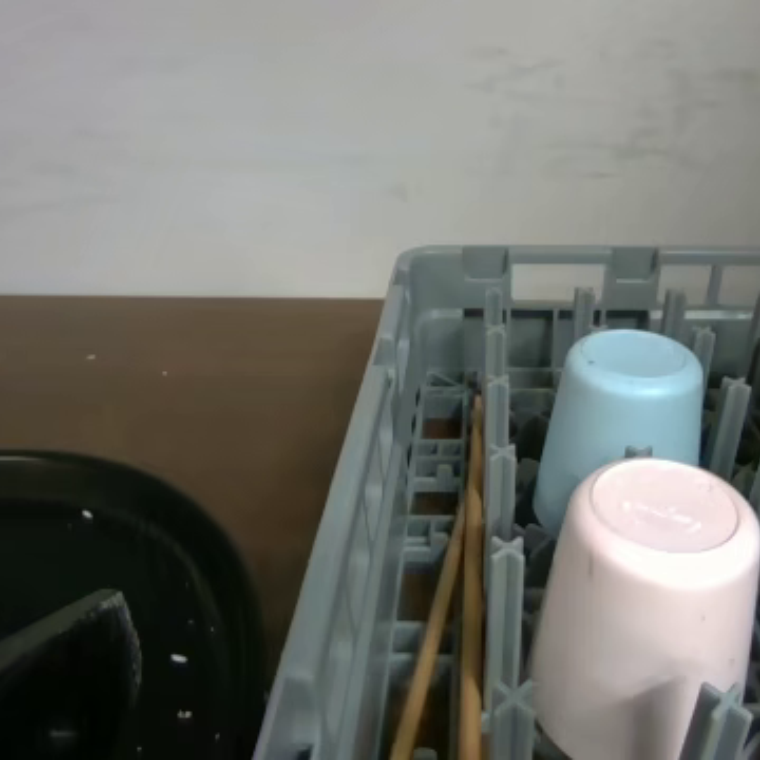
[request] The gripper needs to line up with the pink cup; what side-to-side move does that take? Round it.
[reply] right: 5 cm
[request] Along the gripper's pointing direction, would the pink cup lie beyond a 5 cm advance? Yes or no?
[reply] yes
